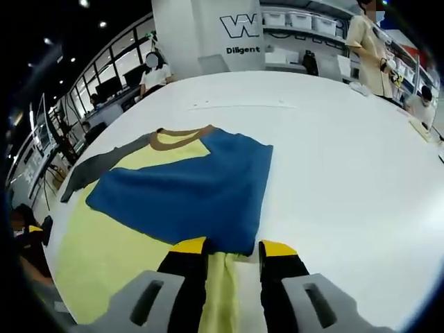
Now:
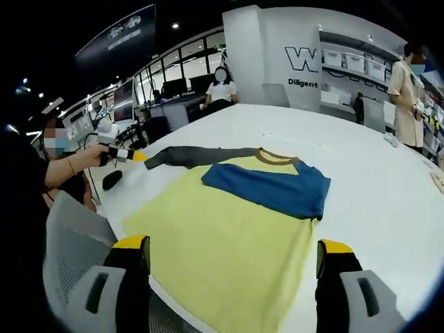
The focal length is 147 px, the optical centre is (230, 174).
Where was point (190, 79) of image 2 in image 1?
[124, 75]
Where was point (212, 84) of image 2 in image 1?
[144, 72]
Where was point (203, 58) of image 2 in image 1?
[135, 50]
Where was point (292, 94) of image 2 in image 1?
[232, 62]
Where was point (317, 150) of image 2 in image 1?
[278, 109]
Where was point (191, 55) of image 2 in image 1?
[123, 51]
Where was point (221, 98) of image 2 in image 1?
[156, 84]
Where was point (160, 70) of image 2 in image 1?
[95, 76]
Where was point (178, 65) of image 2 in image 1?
[111, 65]
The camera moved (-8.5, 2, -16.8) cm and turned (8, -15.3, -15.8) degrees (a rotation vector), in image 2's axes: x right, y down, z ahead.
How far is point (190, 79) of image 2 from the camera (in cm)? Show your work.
Match in image 1: (124, 75)
Lens distortion: too large to triangulate
Depth by eye ≈ 324.0 cm
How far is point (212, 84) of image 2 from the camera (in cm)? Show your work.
Match in image 1: (144, 72)
Lens distortion: too large to triangulate
Depth by eye ≈ 207.2 cm
